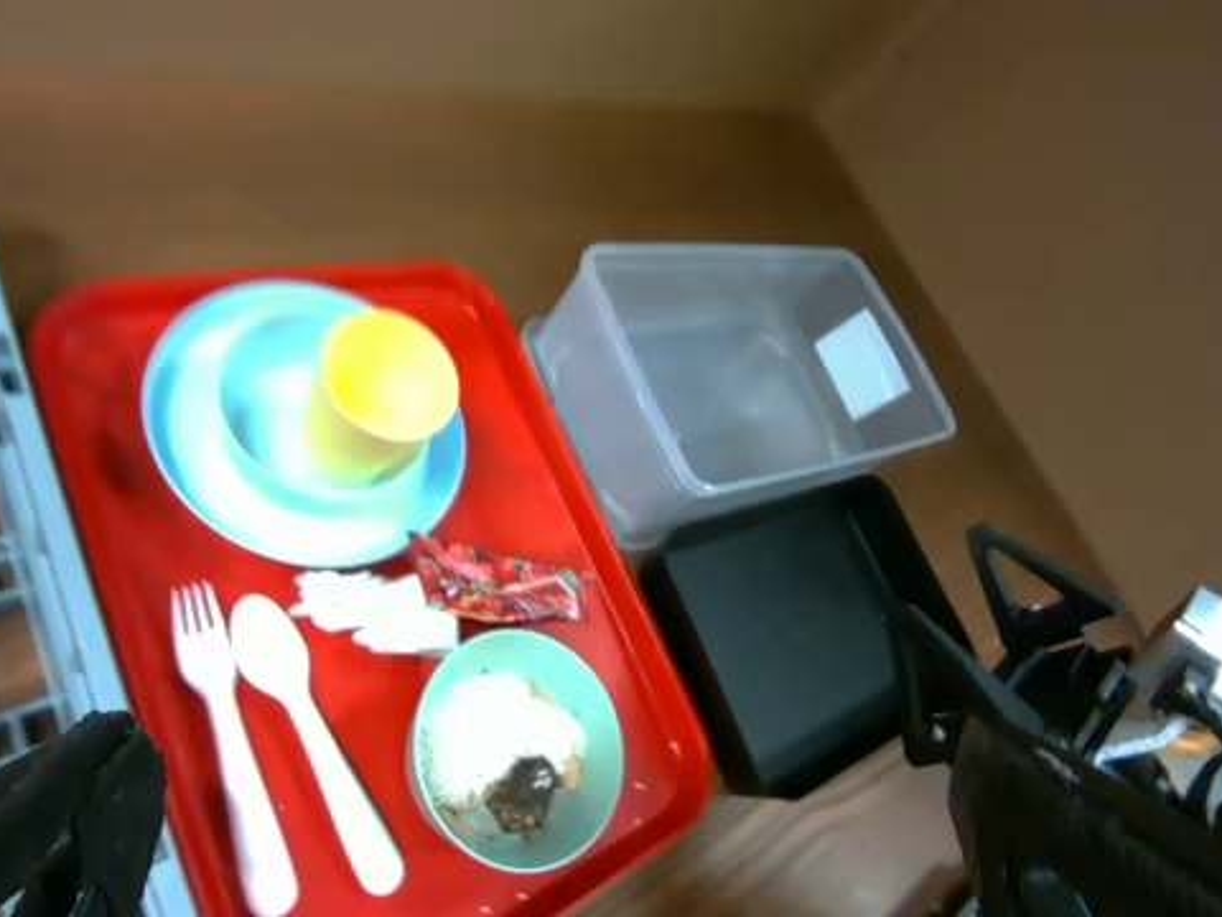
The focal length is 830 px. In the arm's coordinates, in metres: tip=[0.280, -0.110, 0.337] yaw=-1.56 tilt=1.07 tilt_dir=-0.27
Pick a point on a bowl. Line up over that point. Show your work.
Bowl: at (523, 653)
Going straight down, the gripper lands at: (194, 899)
Error right in the image ≈ 0.146 m
Error up in the image ≈ 0.128 m
Image right, in the arm's axes = (cos(yaw), sin(yaw)) = (cos(-1.56), sin(-1.56)) = (0.011, -1.000)
Image up, in the arm's axes = (-sin(yaw), cos(yaw)) = (1.000, 0.011)
Move = error right · image right + error up · image up = 0.146 · (0.011, -1.000) + 0.128 · (1.000, 0.011) = (0.130, -0.145) m
Target = tip + move = (0.280, -0.110) + (0.130, -0.145) = (0.410, -0.255) m
Length of the move = √(0.130² + (-0.145)²) = 0.195 m
Lined up to begin with (within 0.02 m)? 0.195 ≥ 0.02, so no
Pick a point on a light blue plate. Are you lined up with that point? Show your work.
Light blue plate: at (235, 352)
Going straight down, the gripper lands at: (194, 899)
Error right in the image ≈ -0.041 m, after correcting for the viewing angle (in raw pixels, the point is right of the landing spot)
Error up in the image ≈ 0.257 m
Image right, in the arm's axes = (cos(yaw), sin(yaw)) = (cos(-1.56), sin(-1.56)) = (0.011, -1.000)
Image up, in the arm's axes = (-sin(yaw), cos(yaw)) = (1.000, 0.011)
Move = error right · image right + error up · image up = -0.041 · (0.011, -1.000) + 0.257 · (1.000, 0.011) = (0.257, 0.044) m
Target = tip + move = (0.280, -0.110) + (0.257, 0.044) = (0.537, -0.066) m
Length of the move = √(0.257² + 0.044²) = 0.261 m
Lined up (within 0.02 m)? 0.261 ≥ 0.02, so no
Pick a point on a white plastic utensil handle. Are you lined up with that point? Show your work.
White plastic utensil handle: at (253, 811)
Going straight down, the gripper lands at: (194, 899)
Error right in the image ≈ 0.017 m
Error up in the image ≈ 0.037 m
Image right, in the arm's axes = (cos(yaw), sin(yaw)) = (cos(-1.56), sin(-1.56)) = (0.011, -1.000)
Image up, in the arm's axes = (-sin(yaw), cos(yaw)) = (1.000, 0.011)
Move = error right · image right + error up · image up = 0.017 · (0.011, -1.000) + 0.037 · (1.000, 0.011) = (0.037, -0.017) m
Target = tip + move = (0.280, -0.110) + (0.037, -0.017) = (0.317, -0.127) m
Length of the move = √(0.037² + (-0.017)²) = 0.041 m
Lined up (within 0.02 m)? 0.041 ≥ 0.02, so no
